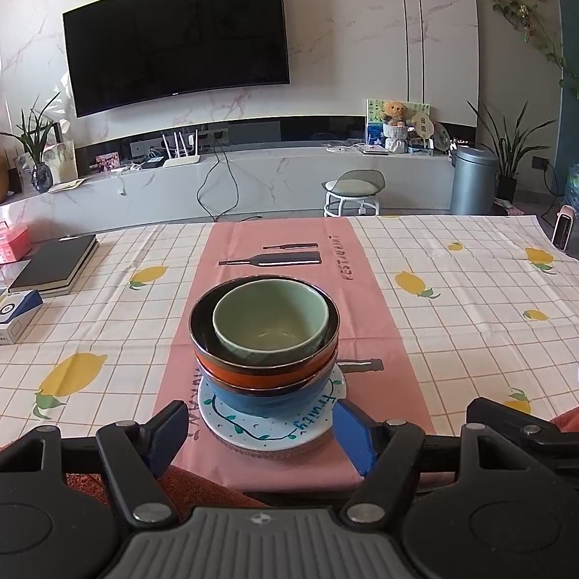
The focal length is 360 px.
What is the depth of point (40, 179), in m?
1.83
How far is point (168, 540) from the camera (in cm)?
5.2
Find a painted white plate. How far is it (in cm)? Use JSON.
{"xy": [265, 435], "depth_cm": 32.0}
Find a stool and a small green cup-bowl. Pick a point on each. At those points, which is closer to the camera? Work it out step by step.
Stool: at (360, 186), depth: about 152.5 cm
Small green cup-bowl: at (270, 321), depth: about 34.7 cm
Compare the depths: 34.7 < 152.5
Closer to the camera: small green cup-bowl
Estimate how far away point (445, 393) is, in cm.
36.4
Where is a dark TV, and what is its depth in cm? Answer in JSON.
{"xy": [132, 48], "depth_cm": 145.9}
